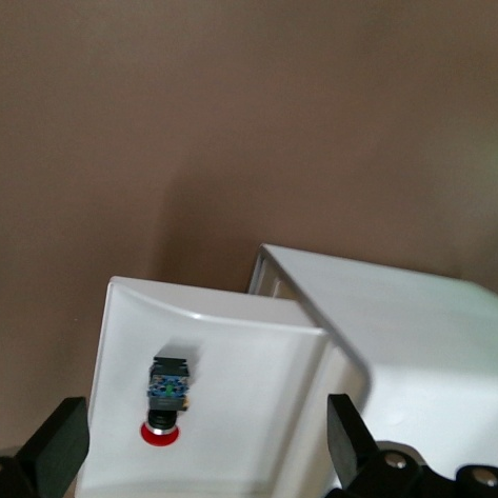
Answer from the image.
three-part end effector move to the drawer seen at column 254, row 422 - Right 35 mm, down 164 mm, forward 278 mm
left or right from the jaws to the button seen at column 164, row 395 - Left
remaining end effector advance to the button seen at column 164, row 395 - 216 mm
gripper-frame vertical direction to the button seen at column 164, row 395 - Down
